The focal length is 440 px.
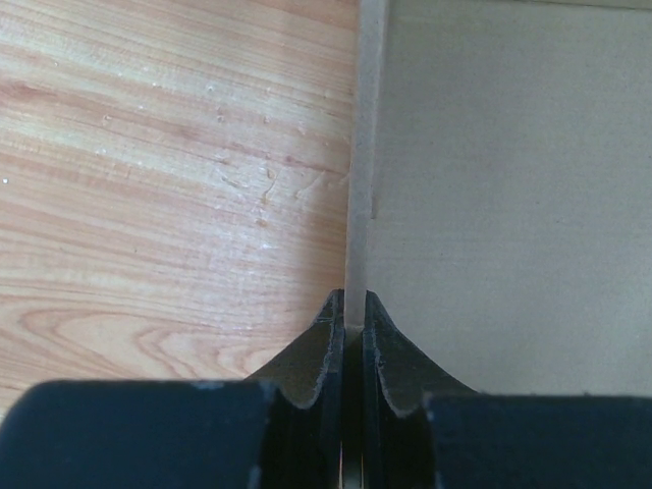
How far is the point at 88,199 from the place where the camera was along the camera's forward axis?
165 millimetres

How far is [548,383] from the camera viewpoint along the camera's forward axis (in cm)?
17.7

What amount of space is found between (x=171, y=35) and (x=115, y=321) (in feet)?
0.35

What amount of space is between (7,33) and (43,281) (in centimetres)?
8.7

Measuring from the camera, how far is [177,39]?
6.04 inches

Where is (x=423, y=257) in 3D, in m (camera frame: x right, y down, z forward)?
(0.037, 0.005, 0.166)

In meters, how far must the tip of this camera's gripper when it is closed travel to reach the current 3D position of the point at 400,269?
0.03

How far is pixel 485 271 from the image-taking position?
0.548 feet

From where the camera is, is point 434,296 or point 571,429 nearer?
point 571,429

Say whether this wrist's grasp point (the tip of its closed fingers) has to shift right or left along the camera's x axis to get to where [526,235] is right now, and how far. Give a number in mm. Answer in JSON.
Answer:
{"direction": "right", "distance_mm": 67}

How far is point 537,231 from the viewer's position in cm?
16.3

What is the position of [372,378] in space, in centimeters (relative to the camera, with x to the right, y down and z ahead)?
(0.9, 2.5, 8.1)

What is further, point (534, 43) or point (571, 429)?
point (534, 43)

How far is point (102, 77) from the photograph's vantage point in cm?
15.6

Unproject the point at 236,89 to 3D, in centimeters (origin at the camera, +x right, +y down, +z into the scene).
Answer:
(-3.1, -5.4, 15.7)

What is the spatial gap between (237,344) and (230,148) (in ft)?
0.25

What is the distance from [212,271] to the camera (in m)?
0.17

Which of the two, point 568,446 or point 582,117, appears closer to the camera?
point 568,446

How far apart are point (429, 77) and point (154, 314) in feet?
0.44

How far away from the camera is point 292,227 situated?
167 mm

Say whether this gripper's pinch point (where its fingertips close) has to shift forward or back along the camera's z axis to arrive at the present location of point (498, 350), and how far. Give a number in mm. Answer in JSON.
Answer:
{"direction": "forward", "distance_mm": 25}

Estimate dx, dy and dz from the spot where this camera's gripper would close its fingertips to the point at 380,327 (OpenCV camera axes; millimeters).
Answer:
(4, 2, -39)

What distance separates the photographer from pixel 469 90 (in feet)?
0.50

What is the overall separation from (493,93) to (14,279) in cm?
19.0

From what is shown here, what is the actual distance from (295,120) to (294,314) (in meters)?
0.07
